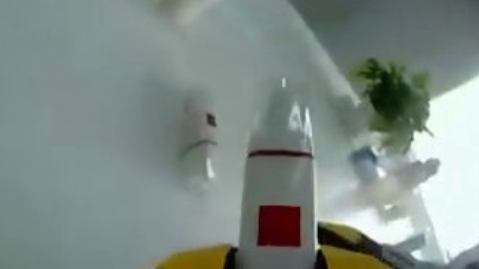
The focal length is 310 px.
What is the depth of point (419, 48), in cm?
258.9
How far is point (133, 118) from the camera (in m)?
0.271
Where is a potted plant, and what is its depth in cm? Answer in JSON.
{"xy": [392, 89], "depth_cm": 109.0}
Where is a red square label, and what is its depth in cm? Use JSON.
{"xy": [275, 231], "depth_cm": 10.2}
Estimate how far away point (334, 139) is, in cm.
91.0
